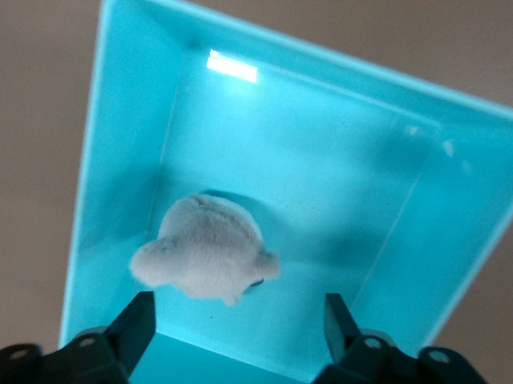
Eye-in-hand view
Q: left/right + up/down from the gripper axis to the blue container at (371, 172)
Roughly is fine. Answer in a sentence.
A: For a straight-on approach to the blue container at (371, 172), shift the end effector 4 inches to the right and 3 inches up.
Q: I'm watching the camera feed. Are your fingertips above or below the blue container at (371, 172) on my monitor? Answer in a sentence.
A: In the photo, the fingertips are below the blue container at (371, 172).
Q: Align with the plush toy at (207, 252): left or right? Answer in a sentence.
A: Measured against the claw, the plush toy at (207, 252) lies left.
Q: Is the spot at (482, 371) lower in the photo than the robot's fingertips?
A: Yes.
